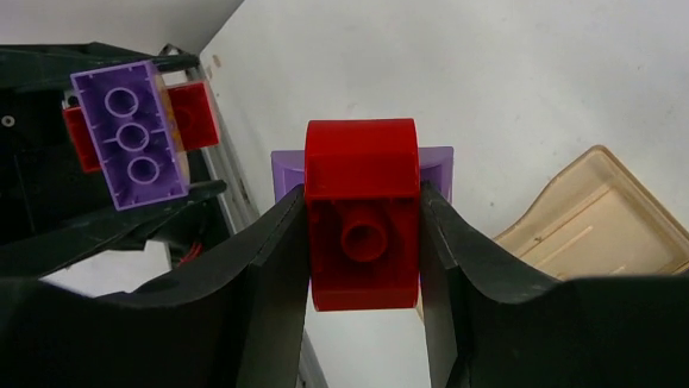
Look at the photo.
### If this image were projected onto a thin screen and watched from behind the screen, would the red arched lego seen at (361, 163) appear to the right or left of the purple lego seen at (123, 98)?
left

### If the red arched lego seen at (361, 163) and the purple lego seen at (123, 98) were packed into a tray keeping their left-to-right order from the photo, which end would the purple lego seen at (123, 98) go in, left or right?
left

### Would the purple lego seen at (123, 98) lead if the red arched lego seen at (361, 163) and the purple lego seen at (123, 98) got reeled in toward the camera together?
no

